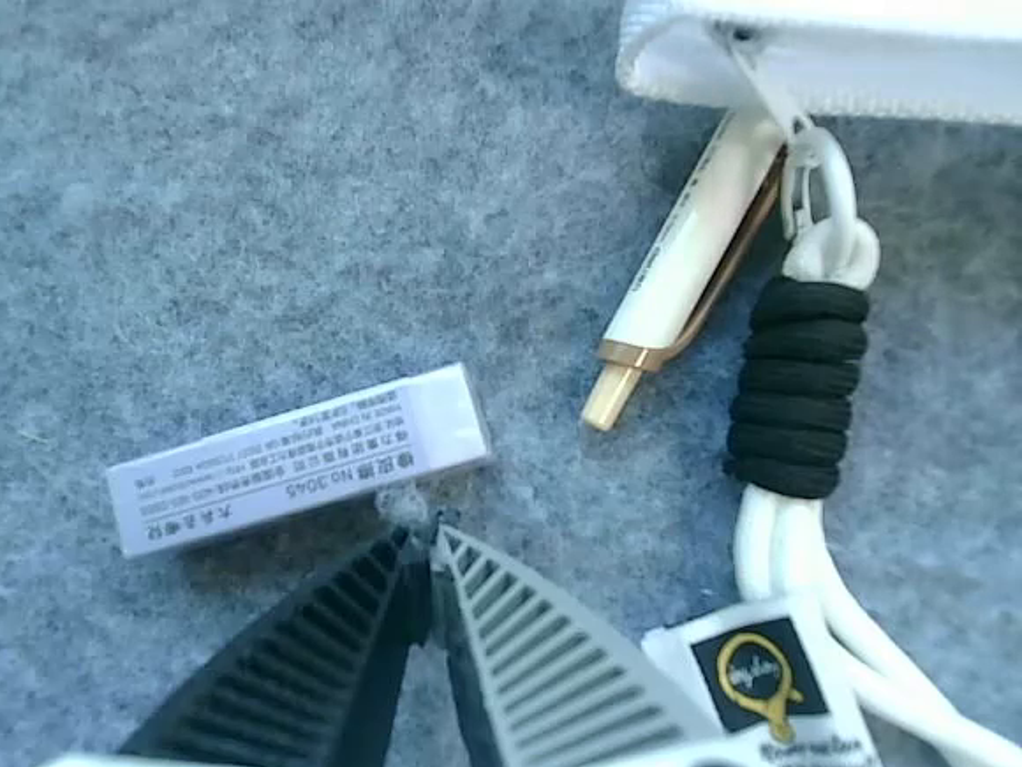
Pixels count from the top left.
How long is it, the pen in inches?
2.2
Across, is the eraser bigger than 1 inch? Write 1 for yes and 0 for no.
0
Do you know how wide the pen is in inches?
0.5
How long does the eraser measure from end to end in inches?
2.3
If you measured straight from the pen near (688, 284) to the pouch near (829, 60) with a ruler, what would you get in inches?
1.4
